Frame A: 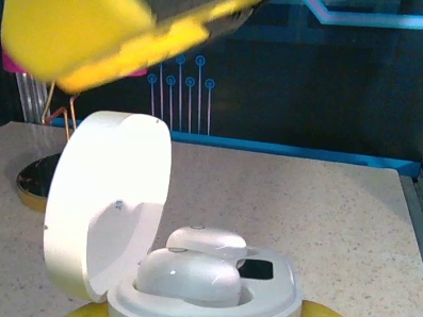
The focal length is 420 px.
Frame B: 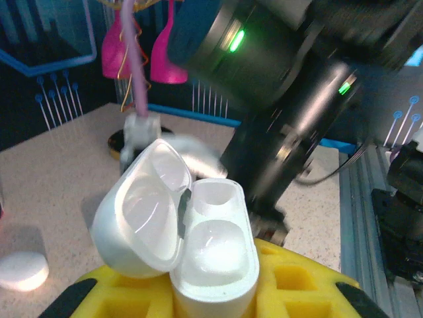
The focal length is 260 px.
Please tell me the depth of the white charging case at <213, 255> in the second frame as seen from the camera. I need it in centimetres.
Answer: 6.2
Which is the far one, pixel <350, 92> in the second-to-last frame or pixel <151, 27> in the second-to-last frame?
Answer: pixel <350, 92> in the second-to-last frame
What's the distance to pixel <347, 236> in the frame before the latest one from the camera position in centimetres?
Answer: 47.1
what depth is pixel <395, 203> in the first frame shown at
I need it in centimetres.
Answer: 54.2
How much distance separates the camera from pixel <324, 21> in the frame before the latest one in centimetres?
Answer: 64.7
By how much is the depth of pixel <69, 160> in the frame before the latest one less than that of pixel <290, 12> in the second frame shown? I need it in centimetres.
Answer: 6.2
